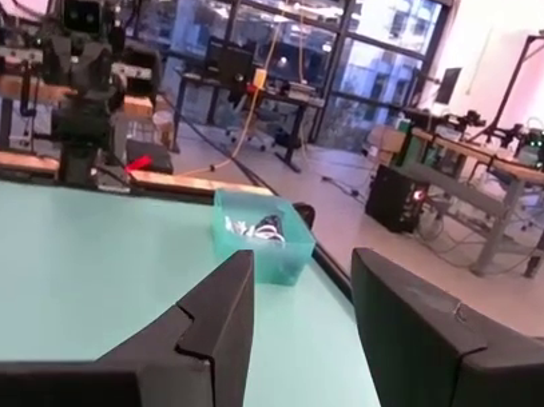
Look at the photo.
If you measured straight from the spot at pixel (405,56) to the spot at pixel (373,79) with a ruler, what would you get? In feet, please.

~1.6 feet

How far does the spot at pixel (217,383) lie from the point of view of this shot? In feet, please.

~0.2 feet

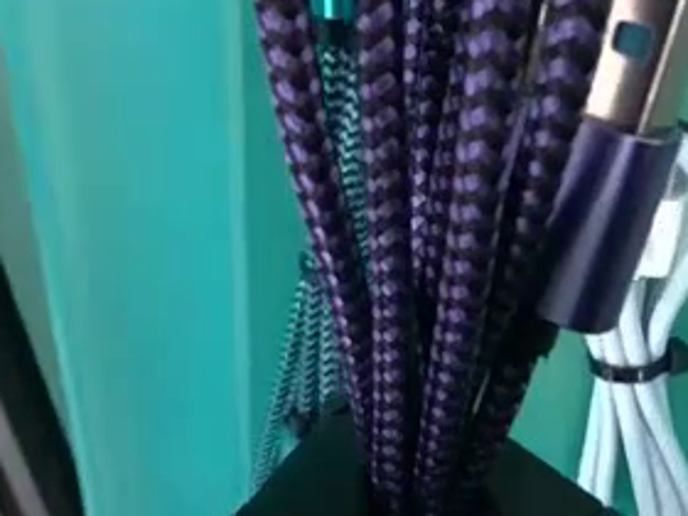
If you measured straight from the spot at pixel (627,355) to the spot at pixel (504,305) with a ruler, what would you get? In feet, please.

~0.2 feet

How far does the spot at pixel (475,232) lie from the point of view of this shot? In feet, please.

~0.2 feet

